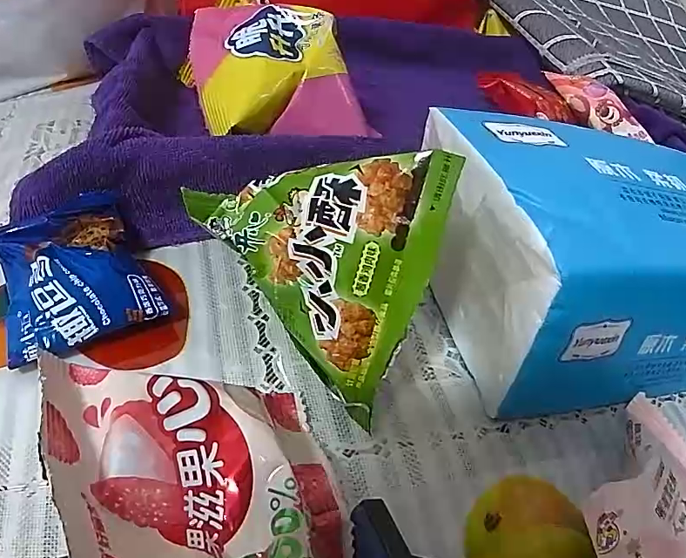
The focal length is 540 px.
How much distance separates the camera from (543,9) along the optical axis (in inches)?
15.07

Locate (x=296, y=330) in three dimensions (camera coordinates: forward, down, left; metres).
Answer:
(0.155, 0.015, 0.013)

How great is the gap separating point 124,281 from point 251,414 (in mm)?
68

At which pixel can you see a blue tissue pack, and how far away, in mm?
(613, 260), 125 mm

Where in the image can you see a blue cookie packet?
[73, 290]

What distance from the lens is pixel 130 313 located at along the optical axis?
0.150 m

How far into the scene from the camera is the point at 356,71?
34.4 cm

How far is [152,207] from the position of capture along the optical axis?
0.589 ft

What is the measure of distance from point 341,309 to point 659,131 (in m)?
0.294

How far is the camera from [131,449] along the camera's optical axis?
9.8 cm

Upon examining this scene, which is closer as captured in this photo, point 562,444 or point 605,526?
point 605,526

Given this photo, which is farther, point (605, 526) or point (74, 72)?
point (74, 72)

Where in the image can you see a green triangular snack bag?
(335, 260)

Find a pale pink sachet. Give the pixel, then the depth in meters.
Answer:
(658, 540), 0.106 meters

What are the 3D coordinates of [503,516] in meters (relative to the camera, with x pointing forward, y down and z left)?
(0.127, 0.060, -0.045)

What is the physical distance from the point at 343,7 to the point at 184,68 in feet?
0.447

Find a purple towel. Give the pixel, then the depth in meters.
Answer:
[422,68], 0.364 meters

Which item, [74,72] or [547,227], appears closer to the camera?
[547,227]

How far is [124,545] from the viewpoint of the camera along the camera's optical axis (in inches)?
3.15

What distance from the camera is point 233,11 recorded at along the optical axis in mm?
233

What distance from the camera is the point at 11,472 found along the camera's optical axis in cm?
11.3

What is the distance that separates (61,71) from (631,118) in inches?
14.26
